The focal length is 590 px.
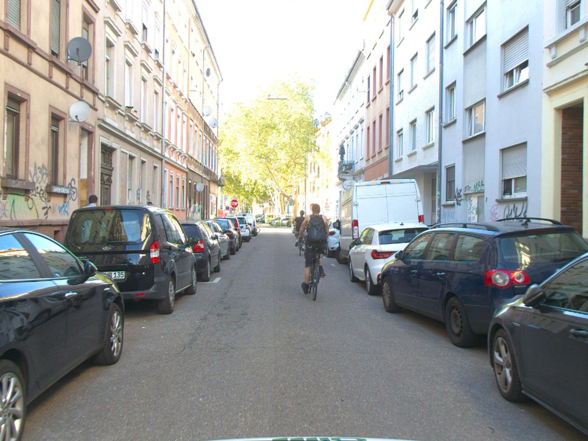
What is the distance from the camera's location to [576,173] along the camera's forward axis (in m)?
12.8

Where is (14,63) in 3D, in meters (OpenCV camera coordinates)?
(-6.24, -3.34, 13.17)

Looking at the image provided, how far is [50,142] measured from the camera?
15261 millimetres

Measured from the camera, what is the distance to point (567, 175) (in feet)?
42.1

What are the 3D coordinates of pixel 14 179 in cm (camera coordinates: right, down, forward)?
(-648, -91, 1372)

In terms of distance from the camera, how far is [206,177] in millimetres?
49877

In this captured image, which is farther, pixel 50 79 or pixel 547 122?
pixel 50 79

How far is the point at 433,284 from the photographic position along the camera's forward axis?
8.37m

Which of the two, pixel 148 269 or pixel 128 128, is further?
pixel 128 128

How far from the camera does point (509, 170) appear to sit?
615 inches

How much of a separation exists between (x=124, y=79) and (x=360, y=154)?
22.2m

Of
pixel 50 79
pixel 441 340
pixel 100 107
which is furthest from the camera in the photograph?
pixel 100 107

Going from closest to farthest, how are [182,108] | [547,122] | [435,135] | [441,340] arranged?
[441,340] → [547,122] → [435,135] → [182,108]

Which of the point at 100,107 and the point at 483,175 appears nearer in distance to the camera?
the point at 483,175

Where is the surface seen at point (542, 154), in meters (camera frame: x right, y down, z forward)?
(5.63, -1.42, 13.49)

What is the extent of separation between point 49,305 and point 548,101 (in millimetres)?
11947

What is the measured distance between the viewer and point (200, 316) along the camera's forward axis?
9.21 meters

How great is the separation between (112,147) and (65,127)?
4.82 meters

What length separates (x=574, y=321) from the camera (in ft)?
13.9

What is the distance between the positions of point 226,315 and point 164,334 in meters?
1.49

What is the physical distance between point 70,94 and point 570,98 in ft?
42.3

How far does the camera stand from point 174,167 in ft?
112

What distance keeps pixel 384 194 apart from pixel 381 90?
1847cm
